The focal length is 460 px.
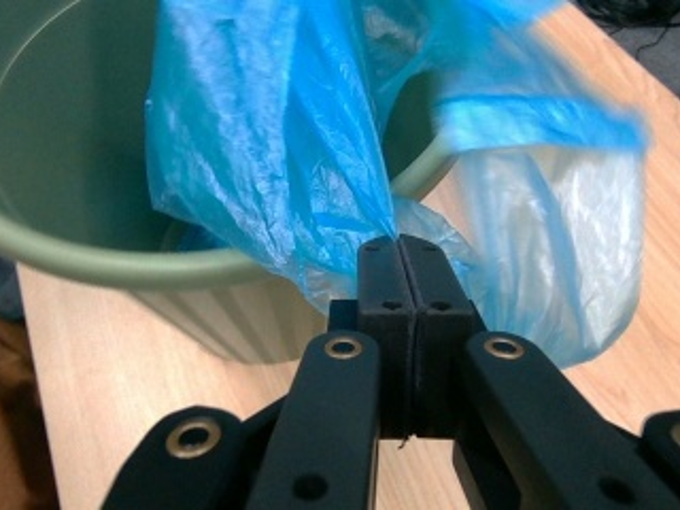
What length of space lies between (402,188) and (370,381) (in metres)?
0.10

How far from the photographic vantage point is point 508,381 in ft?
0.21

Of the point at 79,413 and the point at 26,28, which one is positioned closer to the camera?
the point at 26,28

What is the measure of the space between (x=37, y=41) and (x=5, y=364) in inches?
8.96

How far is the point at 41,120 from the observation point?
227 millimetres

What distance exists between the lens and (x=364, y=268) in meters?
0.09

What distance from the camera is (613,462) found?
49 mm

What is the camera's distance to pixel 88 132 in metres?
0.26

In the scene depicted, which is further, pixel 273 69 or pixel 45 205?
pixel 45 205

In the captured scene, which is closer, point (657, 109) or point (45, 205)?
point (45, 205)

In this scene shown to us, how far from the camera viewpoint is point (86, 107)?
256 millimetres

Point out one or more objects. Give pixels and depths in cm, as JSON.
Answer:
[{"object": "bag", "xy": [273, 128], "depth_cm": 13.7}, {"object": "bin", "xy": [37, 137], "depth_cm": 22.4}]

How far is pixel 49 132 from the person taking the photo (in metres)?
0.23

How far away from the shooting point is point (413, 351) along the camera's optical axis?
7.9 centimetres

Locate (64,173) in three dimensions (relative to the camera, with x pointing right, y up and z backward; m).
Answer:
(-0.143, 0.043, -0.242)

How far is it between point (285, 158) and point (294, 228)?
2.4 centimetres

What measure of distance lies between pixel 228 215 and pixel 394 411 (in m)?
0.08

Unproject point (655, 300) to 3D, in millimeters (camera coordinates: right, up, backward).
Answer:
(239, -35, -343)
